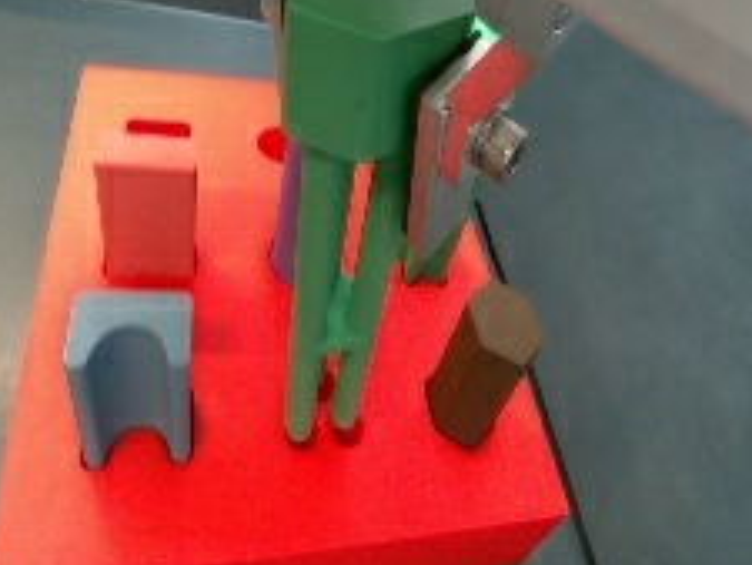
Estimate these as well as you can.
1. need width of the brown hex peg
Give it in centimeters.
Looks like 3.0 centimeters.
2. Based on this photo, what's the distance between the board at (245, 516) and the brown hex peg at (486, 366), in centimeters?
About 10.3 centimeters apart.
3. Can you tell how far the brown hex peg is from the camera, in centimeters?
The brown hex peg sits about 20.6 centimeters away.
